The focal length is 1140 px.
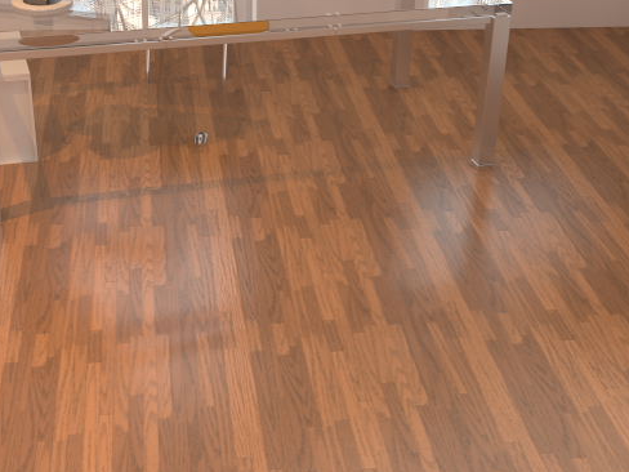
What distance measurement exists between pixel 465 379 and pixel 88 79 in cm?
311

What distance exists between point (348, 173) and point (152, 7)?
44.1 inches

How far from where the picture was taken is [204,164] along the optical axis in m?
5.08

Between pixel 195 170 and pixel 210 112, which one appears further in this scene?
pixel 210 112

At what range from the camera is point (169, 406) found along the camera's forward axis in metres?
3.50

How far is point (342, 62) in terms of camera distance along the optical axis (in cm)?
632

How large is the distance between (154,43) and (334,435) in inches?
71.4

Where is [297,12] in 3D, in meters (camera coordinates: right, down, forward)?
(-0.07, -0.90, 4.61)

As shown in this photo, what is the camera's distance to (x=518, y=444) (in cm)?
340

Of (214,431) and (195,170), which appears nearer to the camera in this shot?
(214,431)

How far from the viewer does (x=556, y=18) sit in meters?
6.95

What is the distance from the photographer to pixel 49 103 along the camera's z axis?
5.66m

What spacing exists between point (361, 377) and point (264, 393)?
1.07 ft

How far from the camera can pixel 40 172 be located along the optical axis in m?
4.96

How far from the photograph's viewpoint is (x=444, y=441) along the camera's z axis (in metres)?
3.40

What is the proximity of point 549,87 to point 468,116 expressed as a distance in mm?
653

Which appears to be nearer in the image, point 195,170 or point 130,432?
point 130,432

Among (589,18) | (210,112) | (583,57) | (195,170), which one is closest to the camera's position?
(195,170)

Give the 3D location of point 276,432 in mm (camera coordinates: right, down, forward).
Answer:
(-114, 589, 3411)

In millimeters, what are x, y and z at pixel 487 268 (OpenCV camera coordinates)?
(654, 125, 4336)

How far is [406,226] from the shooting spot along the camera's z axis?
4.62m

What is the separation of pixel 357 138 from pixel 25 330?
2097mm

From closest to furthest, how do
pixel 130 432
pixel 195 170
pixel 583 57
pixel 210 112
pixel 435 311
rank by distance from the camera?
pixel 130 432 → pixel 435 311 → pixel 195 170 → pixel 210 112 → pixel 583 57
